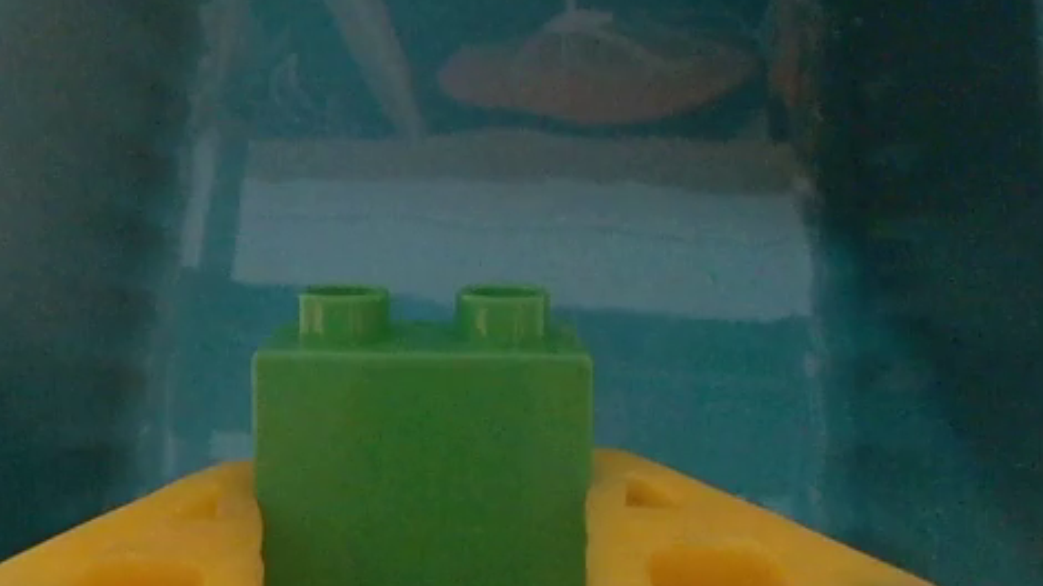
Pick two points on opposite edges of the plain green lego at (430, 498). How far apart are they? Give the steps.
Actual span ≈ 2.9 cm
Edge pixels: (258, 498), (586, 498)
Span in the image = 586 - 258 = 328 px
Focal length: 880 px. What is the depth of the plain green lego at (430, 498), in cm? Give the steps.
Distance from the camera = focal length * actual span / span in the image = 880 * 2.9 / 328 = 7.8 cm
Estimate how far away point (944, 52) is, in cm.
14.0
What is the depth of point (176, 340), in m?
0.188
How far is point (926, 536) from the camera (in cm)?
13.5
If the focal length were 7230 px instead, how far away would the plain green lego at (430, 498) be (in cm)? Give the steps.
Distance from the camera = focal length * actual span / span in the image = 7230 * 2.9 / 328 = 63.9 cm
